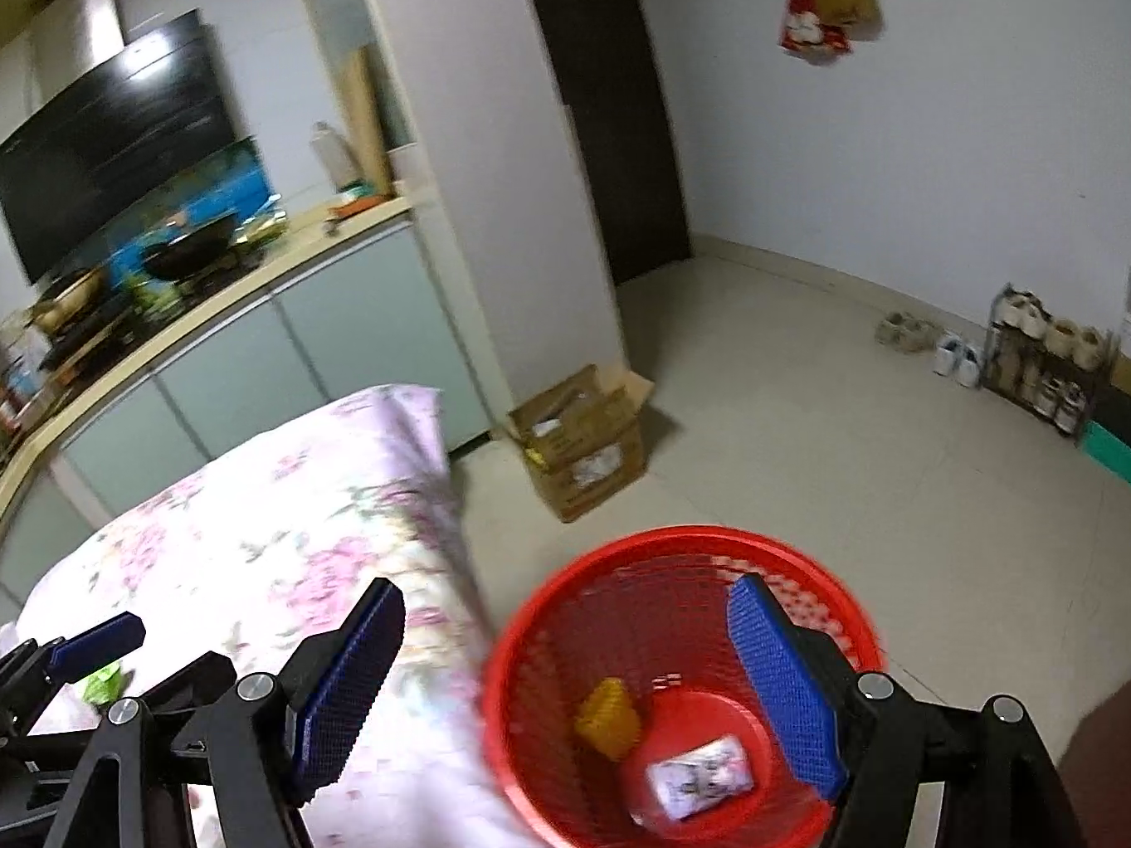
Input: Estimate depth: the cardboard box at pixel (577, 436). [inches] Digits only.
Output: 44.5
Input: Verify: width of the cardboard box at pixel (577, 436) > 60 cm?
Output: no
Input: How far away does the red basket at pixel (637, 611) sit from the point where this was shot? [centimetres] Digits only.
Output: 32.5
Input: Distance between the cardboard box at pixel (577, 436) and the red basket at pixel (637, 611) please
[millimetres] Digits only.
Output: 818
